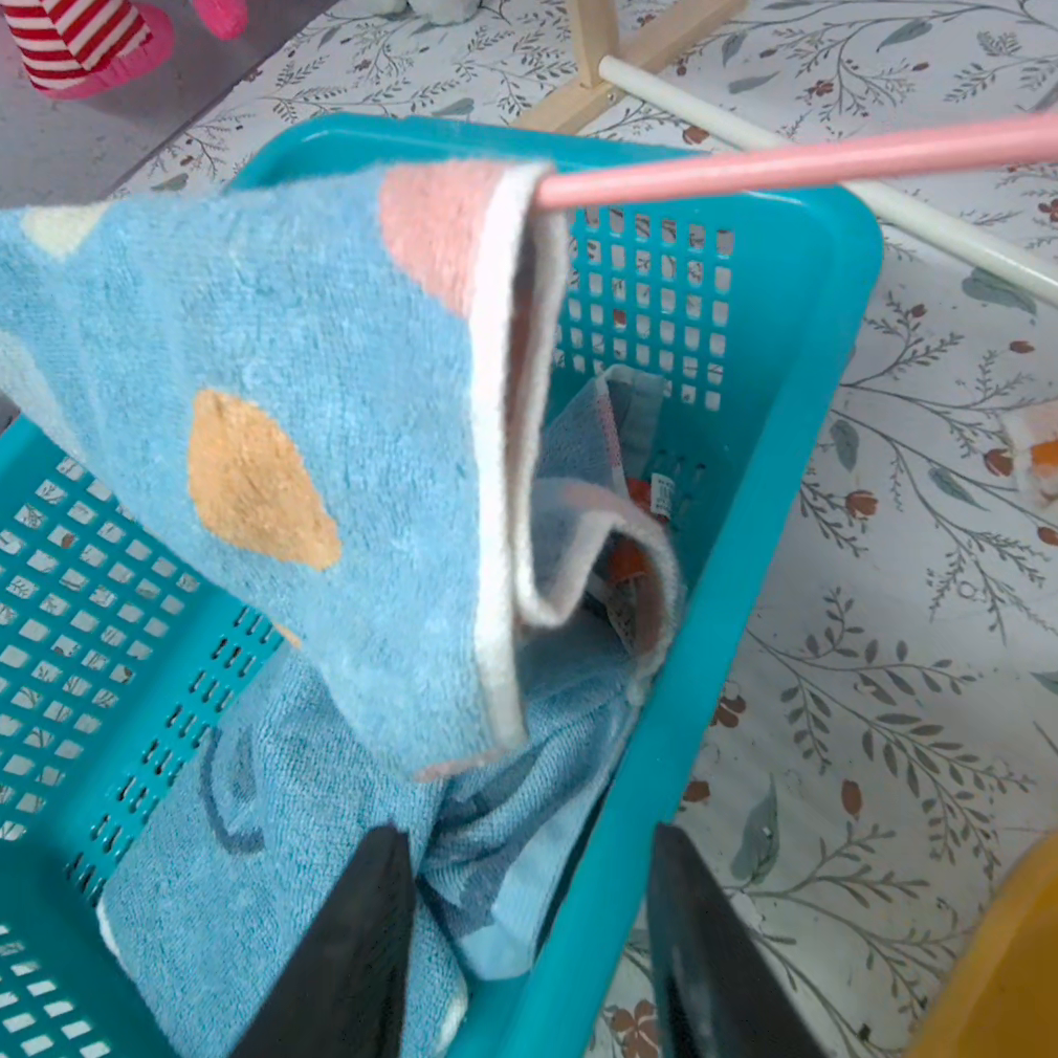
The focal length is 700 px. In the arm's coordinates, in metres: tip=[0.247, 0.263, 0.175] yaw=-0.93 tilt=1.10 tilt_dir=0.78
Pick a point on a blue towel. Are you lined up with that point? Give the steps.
Blue towel: pixel (284, 353)
Spot straight below the gripper: (601, 913)
Offset right in the image ~ -0.044 m
Offset up in the image ~ 0.083 m
Image right, in the arm's axes = (cos(yaw), sin(yaw)) = (cos(-0.93), sin(-0.93)) = (0.598, -0.802)
Image up, in the arm's axes = (-sin(yaw), cos(yaw)) = (0.802, 0.598)
Move = offset right * image right + offset up * image up = -0.044 * (0.598, -0.802) + 0.083 * (0.802, 0.598) = (0.040, 0.085) m
Goal = tip + move = (0.247, 0.263) + (0.040, 0.085) = (0.287, 0.348) m
Distance to move = sqrt(0.040**2 + 0.085**2) = 0.094 m
Lined up (within 0.02 m)? 0.094 >= 0.02, so no
